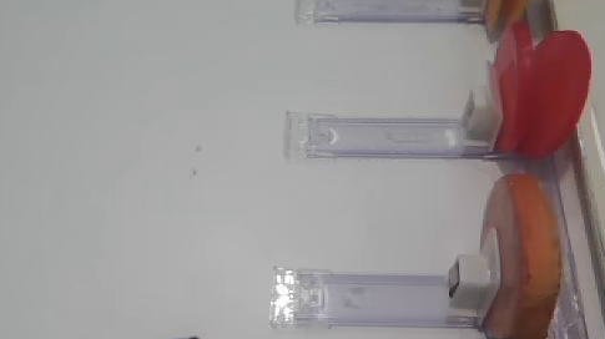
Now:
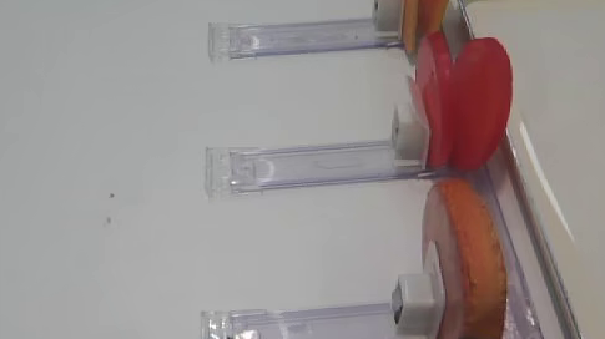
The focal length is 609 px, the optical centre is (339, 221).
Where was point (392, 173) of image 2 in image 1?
[459, 152]
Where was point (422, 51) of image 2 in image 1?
[504, 37]
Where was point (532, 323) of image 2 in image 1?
[576, 308]
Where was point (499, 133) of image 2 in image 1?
[570, 128]
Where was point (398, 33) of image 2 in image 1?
[481, 9]
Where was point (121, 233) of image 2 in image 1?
[206, 184]
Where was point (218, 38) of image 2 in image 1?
[305, 0]
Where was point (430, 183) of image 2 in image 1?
[497, 169]
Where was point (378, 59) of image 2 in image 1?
[458, 33]
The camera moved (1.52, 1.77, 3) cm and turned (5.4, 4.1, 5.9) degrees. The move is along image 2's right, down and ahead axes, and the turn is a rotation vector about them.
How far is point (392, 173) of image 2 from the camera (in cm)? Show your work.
Same point in image 1: (459, 152)
Lens distortion: small
Without the rotation = (459, 152) rotated by (-5.4, -4.1, -5.9) degrees = (409, 201)
Shift in y = 201 - 173 = 28 px
Pixels from centre = 201 - 221 = -20 px
Depth = (focal length * move down - pixels from centre * move ahead) / shift = (609 * 1.77 - (-20) * 3) / 28 = (1077.93 - (-60)) / 28 = 1137.93 / 28 = 40.6 cm
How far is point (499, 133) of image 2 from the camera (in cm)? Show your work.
Same point in image 1: (570, 128)
Lens distortion: small
Without the rotation = (570, 128) rotated by (-5.4, -4.1, -5.9) degrees = (512, 167)
Shift in y = 167 - 133 = 34 px
Pixels from centre = 167 - 221 = -54 px
Depth = (focal length * move down - pixels from centre * move ahead) / shift = (609 * 1.77 - (-54) * 3) / 34 = (1077.93 - (-162)) / 34 = 1239.93 / 34 = 36.5 cm
